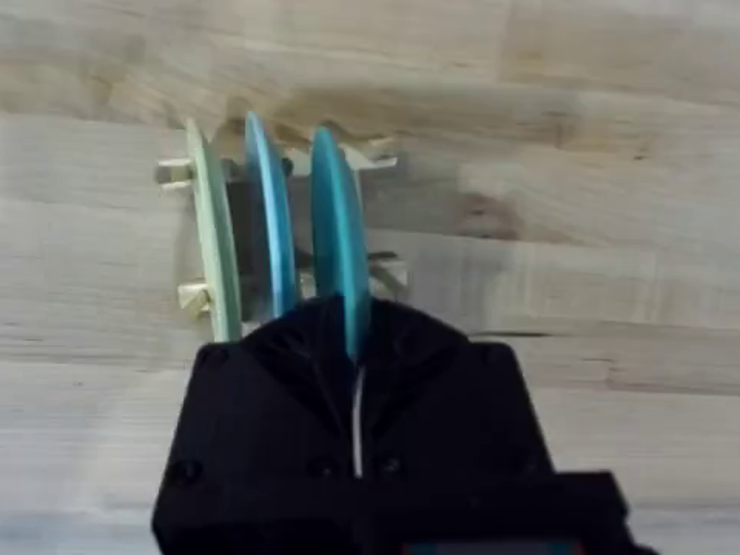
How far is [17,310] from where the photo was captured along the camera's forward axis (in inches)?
12.00

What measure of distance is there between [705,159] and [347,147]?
22.1cm

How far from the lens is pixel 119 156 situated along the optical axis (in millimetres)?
298

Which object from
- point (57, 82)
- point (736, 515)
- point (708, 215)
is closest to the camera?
point (57, 82)

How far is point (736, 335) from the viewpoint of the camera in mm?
375

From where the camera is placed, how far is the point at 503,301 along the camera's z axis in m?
0.35

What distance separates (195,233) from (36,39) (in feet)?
0.41

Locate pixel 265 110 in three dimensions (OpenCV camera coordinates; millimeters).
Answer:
(-57, -92, 306)

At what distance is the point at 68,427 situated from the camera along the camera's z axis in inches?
12.63

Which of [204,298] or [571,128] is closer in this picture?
[204,298]

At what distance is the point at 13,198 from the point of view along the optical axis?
0.964ft

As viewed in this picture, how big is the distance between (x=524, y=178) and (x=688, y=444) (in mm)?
215

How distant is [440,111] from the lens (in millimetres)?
320

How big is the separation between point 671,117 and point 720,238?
8.4 cm

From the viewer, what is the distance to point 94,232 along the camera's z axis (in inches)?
11.94

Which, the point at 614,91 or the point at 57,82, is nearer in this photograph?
the point at 57,82

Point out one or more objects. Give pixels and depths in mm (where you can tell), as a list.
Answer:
- light blue plate (267, 208)
- dish rack (367, 154): 304 mm
- turquoise plate (339, 232)

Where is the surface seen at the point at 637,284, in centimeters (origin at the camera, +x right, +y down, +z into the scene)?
(16.7, 0.4, 35.8)
